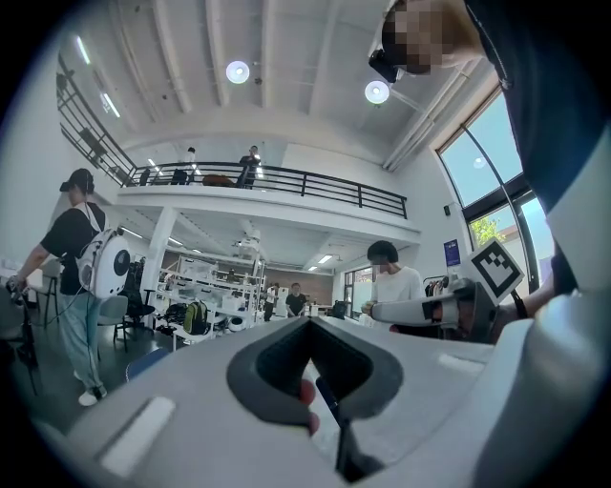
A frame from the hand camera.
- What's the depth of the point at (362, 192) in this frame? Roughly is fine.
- approximately 10ft
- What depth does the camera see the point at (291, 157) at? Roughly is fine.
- approximately 10ft
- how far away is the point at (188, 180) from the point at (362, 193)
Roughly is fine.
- approximately 13ft
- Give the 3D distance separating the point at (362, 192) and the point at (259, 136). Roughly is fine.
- approximately 10ft
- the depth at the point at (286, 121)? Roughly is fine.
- approximately 10ft
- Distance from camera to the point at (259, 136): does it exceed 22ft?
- nope
